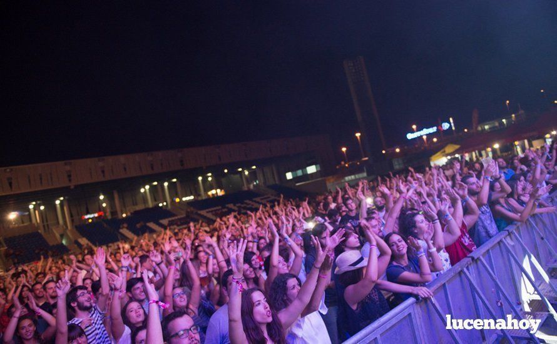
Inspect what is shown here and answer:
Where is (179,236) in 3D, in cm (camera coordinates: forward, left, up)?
(1504, 384, -248)

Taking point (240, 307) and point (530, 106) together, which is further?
point (530, 106)

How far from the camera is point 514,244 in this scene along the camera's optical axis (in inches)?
182

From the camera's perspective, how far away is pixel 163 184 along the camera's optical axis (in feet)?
147

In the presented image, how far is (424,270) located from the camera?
10.8ft

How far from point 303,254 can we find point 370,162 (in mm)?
45696

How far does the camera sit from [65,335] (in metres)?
3.39

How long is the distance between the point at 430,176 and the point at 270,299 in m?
9.34

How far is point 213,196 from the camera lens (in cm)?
4509

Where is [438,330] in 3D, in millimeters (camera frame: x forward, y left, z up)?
(3121, -1285, -1275)

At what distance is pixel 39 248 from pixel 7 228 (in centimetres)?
844

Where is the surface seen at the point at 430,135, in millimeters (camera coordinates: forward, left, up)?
(65125, -25451, 6140)

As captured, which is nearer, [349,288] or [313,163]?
[349,288]

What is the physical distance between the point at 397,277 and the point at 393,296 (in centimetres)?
81

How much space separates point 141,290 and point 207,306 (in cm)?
78

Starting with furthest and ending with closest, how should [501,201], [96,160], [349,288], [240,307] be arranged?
[96,160], [501,201], [349,288], [240,307]

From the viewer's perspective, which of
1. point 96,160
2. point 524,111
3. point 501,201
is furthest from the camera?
point 524,111

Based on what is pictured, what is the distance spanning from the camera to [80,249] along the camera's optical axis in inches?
1049

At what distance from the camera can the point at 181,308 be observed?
402 centimetres

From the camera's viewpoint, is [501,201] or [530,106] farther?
[530,106]

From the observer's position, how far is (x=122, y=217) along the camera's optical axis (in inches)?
1394

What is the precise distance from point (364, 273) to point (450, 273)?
0.72 meters

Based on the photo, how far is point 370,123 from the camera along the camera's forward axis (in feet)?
199
